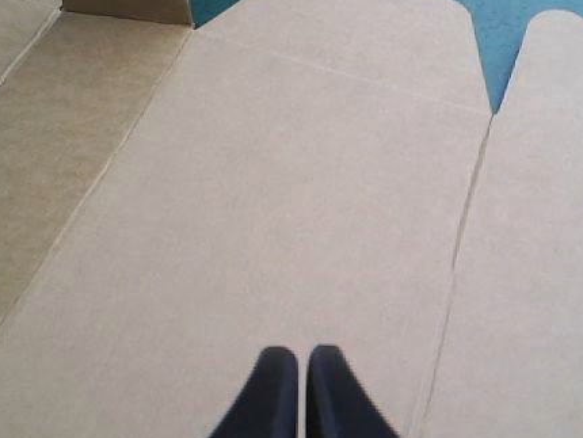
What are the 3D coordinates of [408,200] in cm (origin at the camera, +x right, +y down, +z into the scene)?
(6.1, -1.0, 34.7)

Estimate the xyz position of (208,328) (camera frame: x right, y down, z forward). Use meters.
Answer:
(-0.038, 0.050, 0.306)

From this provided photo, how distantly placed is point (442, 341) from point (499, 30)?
0.217 m

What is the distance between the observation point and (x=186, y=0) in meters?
0.399

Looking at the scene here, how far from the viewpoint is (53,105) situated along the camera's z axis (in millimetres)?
382

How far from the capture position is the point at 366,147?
1.203 feet

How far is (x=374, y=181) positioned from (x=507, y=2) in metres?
0.173

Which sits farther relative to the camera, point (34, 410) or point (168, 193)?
point (168, 193)

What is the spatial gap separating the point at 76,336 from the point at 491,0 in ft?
1.069

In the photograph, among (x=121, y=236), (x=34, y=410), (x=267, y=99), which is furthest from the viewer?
(x=267, y=99)

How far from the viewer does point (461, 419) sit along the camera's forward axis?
28.5cm

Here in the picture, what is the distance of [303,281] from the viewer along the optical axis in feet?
1.052

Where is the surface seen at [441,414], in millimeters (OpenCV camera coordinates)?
(64, 83, 286)

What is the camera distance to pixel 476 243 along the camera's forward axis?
0.333 m

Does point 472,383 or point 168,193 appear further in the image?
point 168,193

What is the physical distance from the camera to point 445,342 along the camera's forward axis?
304mm

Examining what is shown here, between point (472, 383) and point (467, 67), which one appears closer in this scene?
point (472, 383)

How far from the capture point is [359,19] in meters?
0.423

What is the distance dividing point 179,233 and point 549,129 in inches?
8.30

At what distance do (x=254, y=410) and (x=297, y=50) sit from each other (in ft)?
1.111

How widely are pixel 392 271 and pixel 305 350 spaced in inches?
2.31

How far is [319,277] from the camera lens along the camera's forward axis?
0.322 metres

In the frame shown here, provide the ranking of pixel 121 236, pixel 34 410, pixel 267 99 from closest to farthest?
1. pixel 34 410
2. pixel 121 236
3. pixel 267 99
